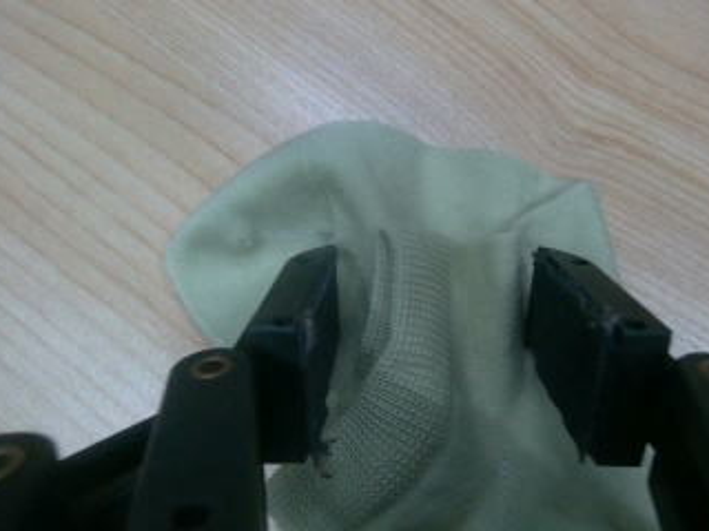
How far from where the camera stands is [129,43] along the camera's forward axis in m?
0.135

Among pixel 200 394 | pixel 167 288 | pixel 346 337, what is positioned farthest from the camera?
pixel 167 288

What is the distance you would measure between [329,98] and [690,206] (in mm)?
96

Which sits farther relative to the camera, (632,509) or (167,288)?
(167,288)

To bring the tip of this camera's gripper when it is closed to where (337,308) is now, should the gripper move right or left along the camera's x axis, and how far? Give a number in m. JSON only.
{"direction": "left", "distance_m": 0.019}

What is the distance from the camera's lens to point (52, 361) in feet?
0.372

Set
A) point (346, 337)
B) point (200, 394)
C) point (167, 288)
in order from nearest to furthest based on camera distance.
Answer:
point (200, 394) → point (346, 337) → point (167, 288)

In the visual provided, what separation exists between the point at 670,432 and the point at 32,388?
0.125 meters

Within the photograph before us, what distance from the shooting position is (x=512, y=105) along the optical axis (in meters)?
0.124

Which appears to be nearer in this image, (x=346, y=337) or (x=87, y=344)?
(x=346, y=337)

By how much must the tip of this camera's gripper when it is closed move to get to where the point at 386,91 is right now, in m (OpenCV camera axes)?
(-0.008, -0.052, 0.015)

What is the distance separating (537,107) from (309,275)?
3.18 inches

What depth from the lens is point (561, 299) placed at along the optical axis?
7.9 cm

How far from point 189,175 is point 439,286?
72mm

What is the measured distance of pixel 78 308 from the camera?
4.58 inches

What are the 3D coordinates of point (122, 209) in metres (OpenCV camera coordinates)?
(-0.057, -0.014, 0.122)

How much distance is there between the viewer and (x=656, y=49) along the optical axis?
4.98 inches

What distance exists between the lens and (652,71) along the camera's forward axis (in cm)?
12.5

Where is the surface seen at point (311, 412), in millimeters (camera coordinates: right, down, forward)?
(-6, 22, 73)

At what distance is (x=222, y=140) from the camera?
12.6 cm

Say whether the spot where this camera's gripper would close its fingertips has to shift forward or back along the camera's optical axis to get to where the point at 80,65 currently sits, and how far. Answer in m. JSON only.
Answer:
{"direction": "forward", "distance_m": 0.022}

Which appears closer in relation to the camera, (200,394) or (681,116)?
(200,394)

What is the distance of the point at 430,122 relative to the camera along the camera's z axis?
0.406 ft

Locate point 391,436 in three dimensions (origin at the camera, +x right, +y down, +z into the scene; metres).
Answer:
(0.006, 0.029, 0.080)

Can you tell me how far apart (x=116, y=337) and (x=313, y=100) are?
75 mm

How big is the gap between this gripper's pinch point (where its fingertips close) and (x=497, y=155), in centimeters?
4.0
